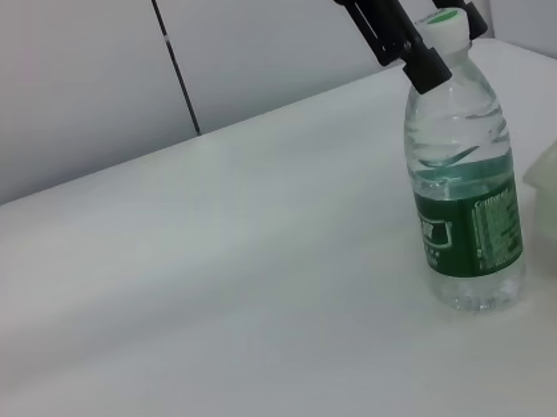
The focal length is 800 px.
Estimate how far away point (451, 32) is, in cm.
42.2
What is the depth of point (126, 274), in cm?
64.7
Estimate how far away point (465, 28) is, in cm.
43.0
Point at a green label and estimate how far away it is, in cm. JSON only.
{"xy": [472, 234], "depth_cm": 46.2}
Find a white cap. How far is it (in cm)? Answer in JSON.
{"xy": [443, 31], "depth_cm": 42.1}
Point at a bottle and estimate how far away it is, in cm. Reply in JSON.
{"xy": [455, 132], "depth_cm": 44.1}
